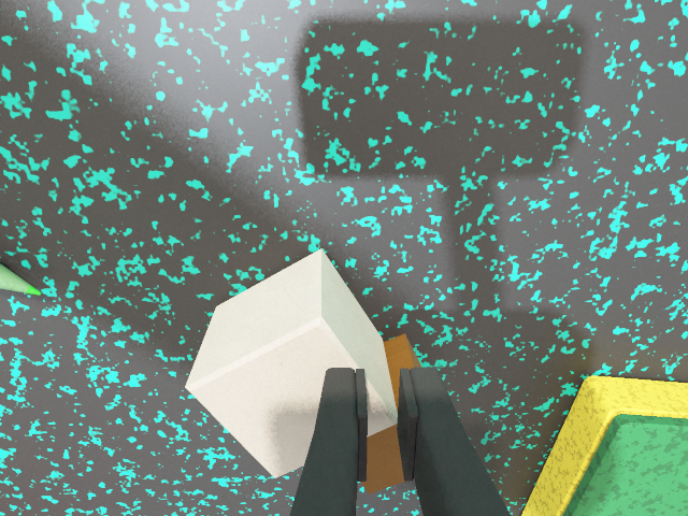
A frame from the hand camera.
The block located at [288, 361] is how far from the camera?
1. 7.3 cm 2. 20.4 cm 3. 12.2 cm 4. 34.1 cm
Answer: 3.
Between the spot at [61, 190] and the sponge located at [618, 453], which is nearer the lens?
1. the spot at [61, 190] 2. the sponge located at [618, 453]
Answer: 1.
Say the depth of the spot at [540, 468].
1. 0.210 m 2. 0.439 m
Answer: 1.
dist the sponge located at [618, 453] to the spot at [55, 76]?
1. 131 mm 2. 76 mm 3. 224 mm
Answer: 3.
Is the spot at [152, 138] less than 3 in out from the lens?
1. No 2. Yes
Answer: 1.
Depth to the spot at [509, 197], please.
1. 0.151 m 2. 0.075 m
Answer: 1.
